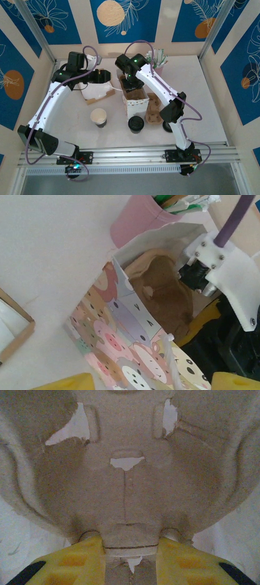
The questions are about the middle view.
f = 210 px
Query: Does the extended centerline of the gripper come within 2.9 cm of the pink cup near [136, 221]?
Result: no
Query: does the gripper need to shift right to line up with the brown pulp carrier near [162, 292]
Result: yes
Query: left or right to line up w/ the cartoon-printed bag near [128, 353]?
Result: For the cartoon-printed bag near [128, 353], it's left.
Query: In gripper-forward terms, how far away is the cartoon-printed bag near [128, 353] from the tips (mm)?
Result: Roughly 111 mm.
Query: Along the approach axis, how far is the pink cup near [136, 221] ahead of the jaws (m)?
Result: About 0.366 m.
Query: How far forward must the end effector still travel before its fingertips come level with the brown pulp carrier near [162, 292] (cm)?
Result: Looks like 17.7 cm.
